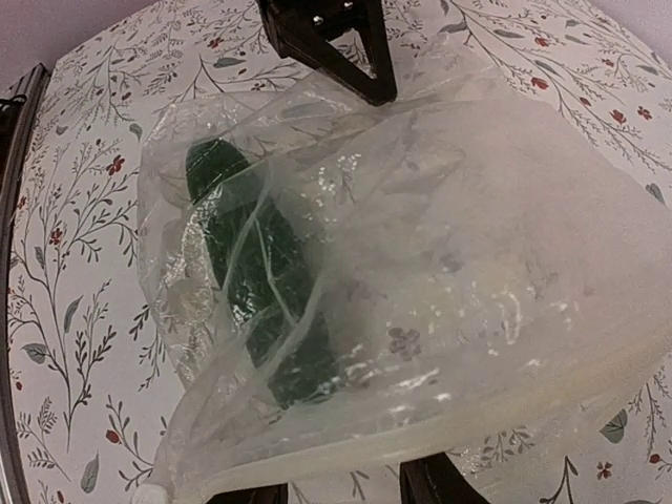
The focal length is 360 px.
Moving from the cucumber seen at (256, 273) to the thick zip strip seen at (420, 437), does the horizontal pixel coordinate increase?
yes

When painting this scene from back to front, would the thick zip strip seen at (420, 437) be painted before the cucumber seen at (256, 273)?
no

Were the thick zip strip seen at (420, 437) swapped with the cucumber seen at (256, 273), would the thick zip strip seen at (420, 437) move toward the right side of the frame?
no

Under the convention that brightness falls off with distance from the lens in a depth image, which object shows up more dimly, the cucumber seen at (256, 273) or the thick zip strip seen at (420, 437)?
the cucumber

